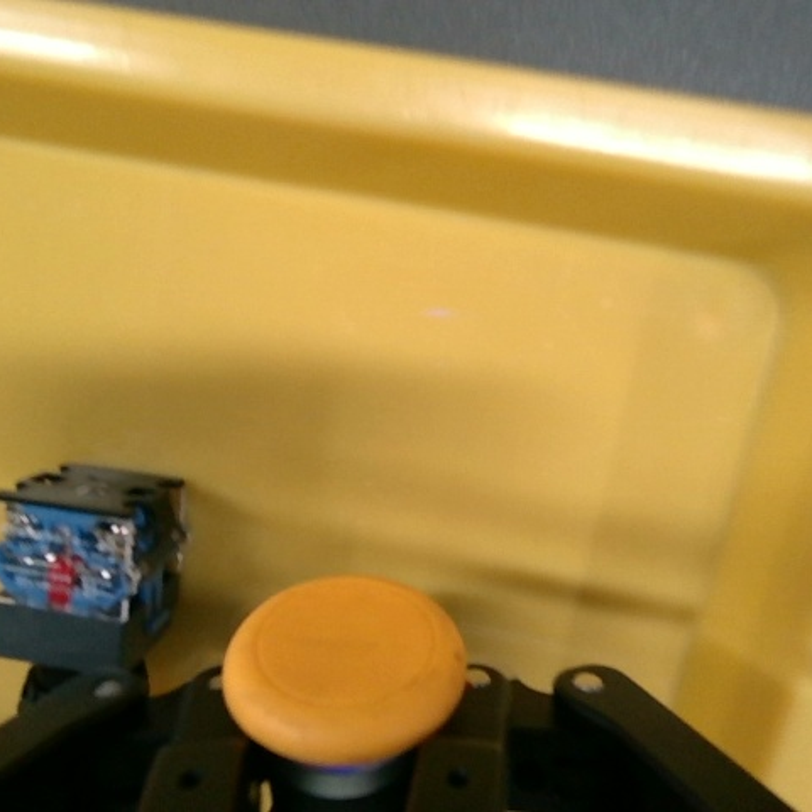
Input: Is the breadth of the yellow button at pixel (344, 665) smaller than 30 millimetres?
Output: Nope
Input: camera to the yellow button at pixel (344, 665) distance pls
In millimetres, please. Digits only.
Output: 106
